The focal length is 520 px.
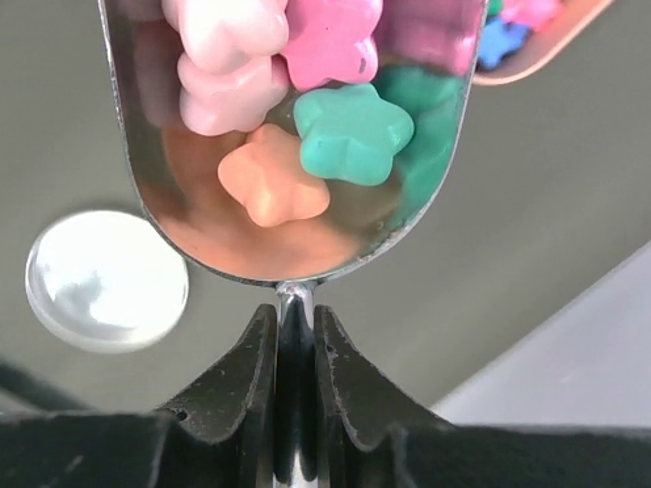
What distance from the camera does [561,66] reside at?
0.291 m

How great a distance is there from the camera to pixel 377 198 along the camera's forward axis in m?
0.126

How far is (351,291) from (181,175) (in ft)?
0.731

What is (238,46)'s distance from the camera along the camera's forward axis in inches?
4.24

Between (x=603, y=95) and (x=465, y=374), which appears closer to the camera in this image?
(x=603, y=95)

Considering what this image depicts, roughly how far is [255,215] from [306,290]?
0.021 m

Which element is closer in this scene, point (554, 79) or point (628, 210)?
point (554, 79)

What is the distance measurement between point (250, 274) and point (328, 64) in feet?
0.168

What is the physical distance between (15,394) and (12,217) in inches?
5.18

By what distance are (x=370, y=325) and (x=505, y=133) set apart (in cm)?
14.9

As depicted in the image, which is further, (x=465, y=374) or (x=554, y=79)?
(x=465, y=374)

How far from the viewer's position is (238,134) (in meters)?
0.123

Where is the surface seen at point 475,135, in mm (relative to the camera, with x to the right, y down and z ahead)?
(87, -63, 301)

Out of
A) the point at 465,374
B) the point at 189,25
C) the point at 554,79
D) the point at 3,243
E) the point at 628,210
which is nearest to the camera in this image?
the point at 189,25

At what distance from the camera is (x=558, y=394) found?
1.280 ft

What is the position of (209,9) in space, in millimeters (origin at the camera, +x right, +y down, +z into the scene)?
(-23, -47, 104)

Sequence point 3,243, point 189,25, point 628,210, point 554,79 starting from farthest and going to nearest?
point 628,210 > point 554,79 > point 3,243 > point 189,25

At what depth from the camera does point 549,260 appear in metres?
0.355

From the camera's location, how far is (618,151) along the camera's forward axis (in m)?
0.325

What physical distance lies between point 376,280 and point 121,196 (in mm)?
162

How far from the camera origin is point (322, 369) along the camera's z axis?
0.340 ft

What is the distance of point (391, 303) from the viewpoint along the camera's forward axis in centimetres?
34.5

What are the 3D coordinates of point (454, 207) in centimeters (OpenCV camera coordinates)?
(8.0, -2.2, 32.0)
